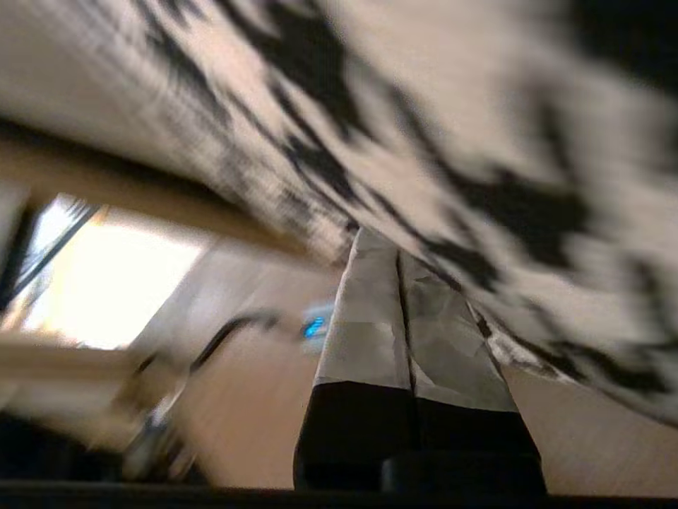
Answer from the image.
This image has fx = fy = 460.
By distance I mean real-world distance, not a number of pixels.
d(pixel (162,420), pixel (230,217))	37 in.
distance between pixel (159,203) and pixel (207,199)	3 in.
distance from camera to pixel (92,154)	21 in.
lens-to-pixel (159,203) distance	23 in.
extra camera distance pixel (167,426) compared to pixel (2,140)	34 in.
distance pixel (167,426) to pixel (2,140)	42 in.
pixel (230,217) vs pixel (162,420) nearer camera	Pixel (230,217).
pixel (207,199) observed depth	25 in.
